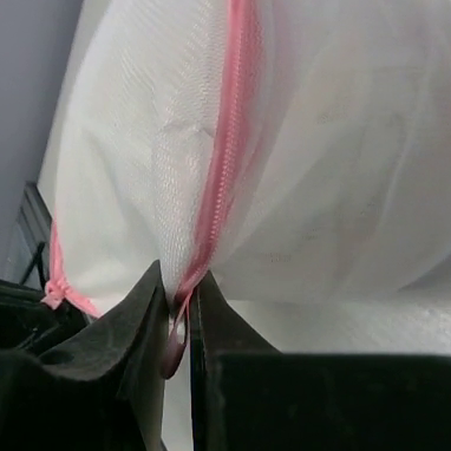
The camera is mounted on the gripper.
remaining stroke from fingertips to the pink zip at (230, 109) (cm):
1.0
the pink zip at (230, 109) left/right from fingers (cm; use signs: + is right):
1.3
